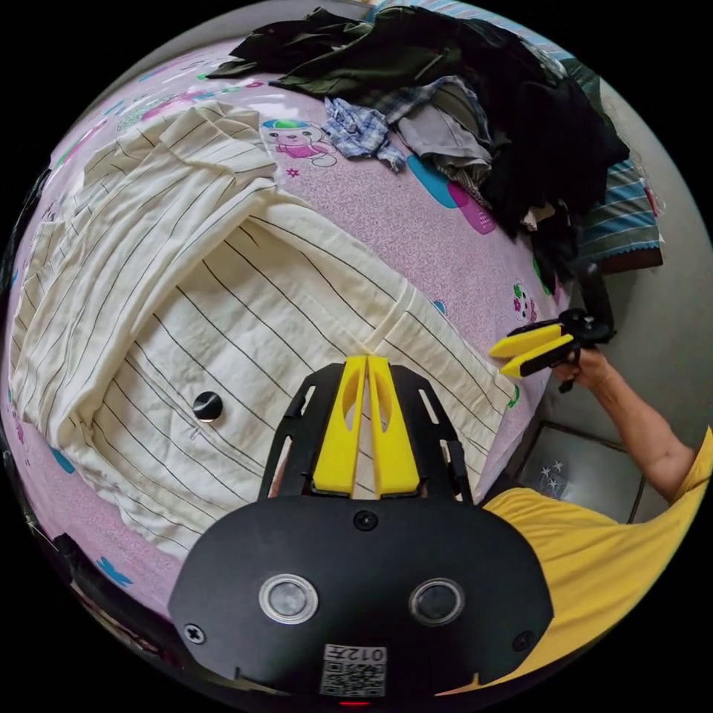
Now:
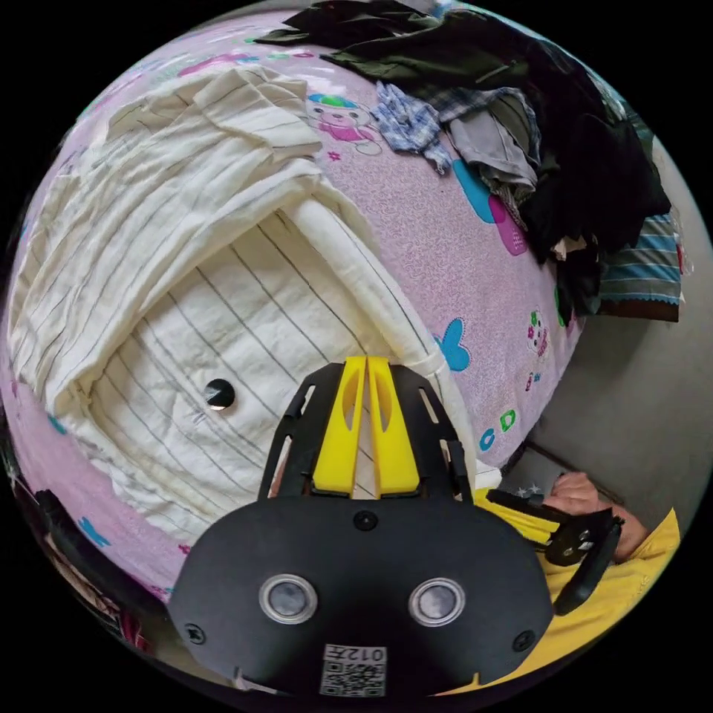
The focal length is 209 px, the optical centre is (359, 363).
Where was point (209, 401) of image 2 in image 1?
[198, 414]
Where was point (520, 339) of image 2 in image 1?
[507, 313]
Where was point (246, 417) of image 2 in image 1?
[236, 426]
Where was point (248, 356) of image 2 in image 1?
[231, 365]
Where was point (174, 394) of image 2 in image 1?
[170, 412]
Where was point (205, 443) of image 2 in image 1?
[204, 458]
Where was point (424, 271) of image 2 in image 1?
[393, 261]
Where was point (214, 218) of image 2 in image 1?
[190, 240]
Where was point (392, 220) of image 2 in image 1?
[353, 219]
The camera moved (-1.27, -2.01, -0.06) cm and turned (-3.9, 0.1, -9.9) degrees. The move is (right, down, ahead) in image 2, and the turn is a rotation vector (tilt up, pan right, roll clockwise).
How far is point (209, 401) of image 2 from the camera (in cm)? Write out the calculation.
Same point in image 1: (198, 414)
Lens distortion: too large to triangulate
Depth ≈ 12.8 cm
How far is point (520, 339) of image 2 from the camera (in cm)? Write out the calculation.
Same point in image 1: (507, 313)
Lens distortion: too large to triangulate
Depth ≈ 31.1 cm
